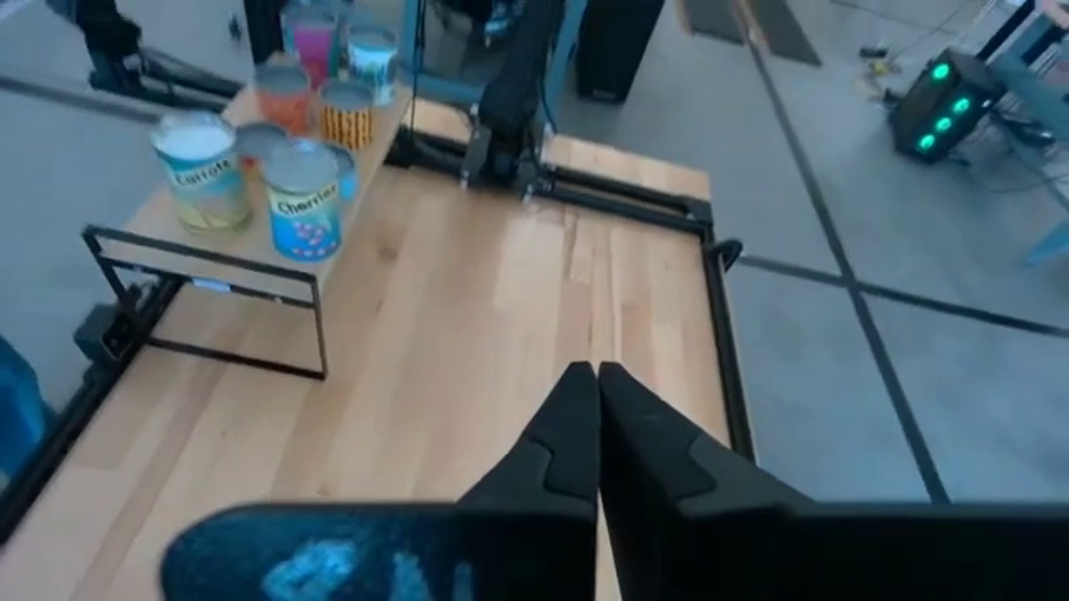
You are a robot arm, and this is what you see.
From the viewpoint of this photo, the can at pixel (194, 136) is four hundred eighty-five millimetres away.
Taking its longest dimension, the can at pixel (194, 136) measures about one hundred seven millimetres.
